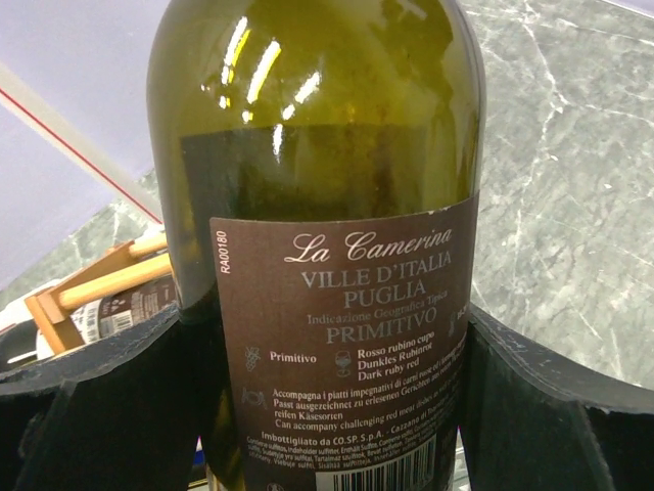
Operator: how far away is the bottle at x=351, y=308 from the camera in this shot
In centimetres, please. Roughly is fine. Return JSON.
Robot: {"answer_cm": 8}
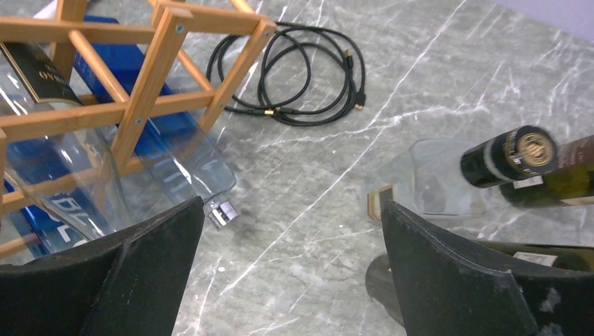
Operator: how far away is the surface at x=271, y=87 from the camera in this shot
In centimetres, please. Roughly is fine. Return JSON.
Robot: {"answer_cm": 46}
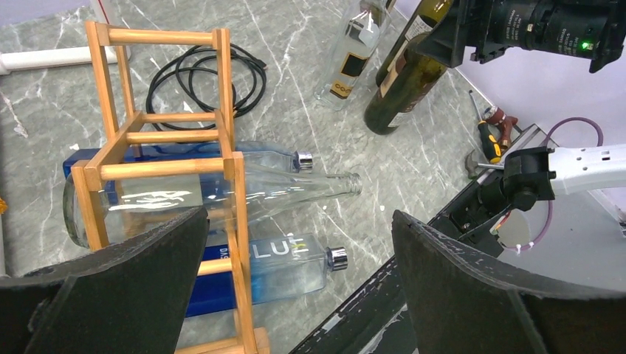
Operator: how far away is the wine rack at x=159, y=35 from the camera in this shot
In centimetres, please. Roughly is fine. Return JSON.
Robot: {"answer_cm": 32}
